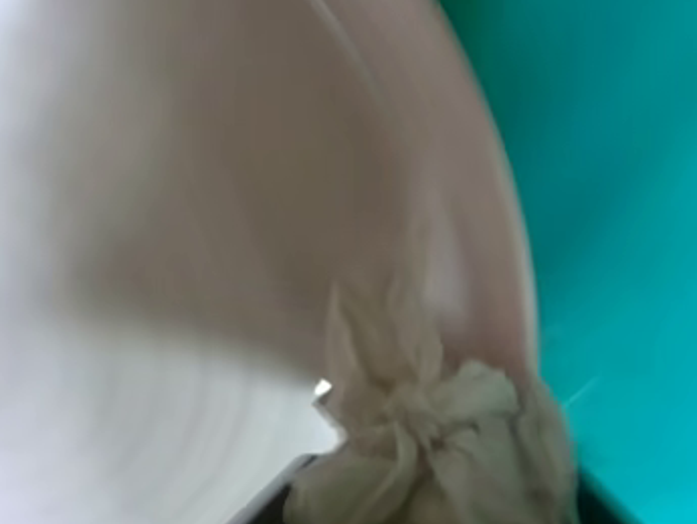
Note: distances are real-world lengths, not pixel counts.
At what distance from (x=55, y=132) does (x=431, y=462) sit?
6.8 centimetres

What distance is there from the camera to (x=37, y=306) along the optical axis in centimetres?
10.7

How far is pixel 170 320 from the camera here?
0.105m

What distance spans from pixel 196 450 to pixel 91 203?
4.3 cm

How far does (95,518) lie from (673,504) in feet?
0.348

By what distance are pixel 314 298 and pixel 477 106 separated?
0.037 meters

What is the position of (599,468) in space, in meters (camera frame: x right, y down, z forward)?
(0.047, 0.039, 0.118)

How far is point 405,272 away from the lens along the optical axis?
94 mm

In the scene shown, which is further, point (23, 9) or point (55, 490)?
point (55, 490)

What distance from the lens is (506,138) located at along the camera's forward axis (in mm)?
92

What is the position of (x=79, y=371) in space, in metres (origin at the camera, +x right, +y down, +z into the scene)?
(-0.042, 0.017, 0.110)

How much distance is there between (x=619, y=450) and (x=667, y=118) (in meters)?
0.061

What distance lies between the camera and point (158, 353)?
0.108 metres

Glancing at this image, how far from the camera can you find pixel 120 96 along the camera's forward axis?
9.5cm

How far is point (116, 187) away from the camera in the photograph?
100mm

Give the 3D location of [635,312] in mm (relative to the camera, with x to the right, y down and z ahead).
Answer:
(48, 8, 104)

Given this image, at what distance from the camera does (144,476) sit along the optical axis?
0.380 feet

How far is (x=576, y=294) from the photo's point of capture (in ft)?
0.338

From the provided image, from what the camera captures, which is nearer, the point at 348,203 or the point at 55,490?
the point at 348,203

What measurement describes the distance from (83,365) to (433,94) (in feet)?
0.226

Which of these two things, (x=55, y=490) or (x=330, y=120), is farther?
(x=55, y=490)
